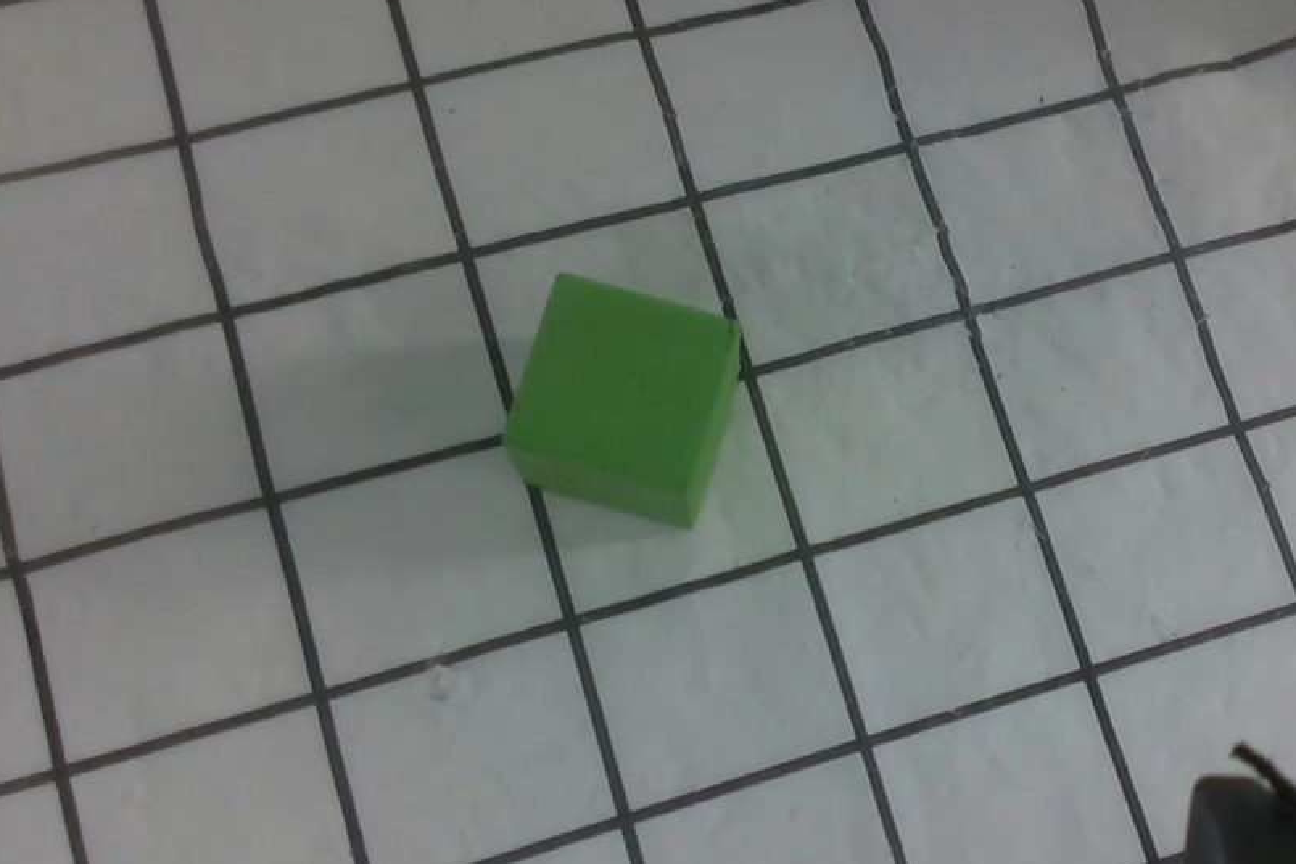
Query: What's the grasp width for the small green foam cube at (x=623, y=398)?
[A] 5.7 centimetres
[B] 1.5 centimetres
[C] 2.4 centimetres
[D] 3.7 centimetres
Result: D
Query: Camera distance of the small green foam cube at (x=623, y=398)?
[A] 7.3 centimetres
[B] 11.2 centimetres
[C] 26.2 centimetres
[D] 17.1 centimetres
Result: C
